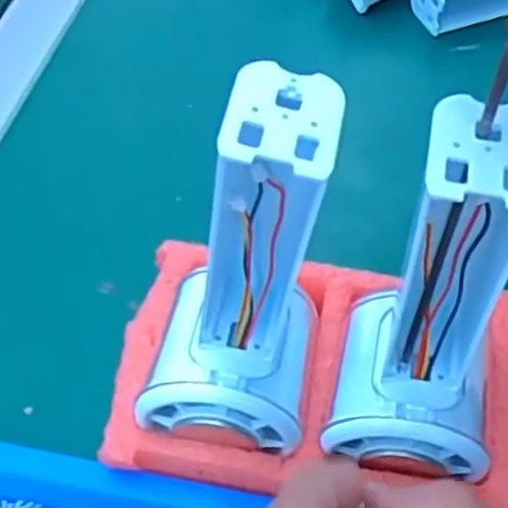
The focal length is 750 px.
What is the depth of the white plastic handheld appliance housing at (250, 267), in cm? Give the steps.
Edge pixels: (274, 61), (201, 429)
True size ≈ 10.9 cm
Size in pixels = √((274 - 201)² + (429 - 61)²) = 375 px
Distance from the camera = focal length × true size / size in pixels = 750 × 10.9 / 375 = 21.8 cm
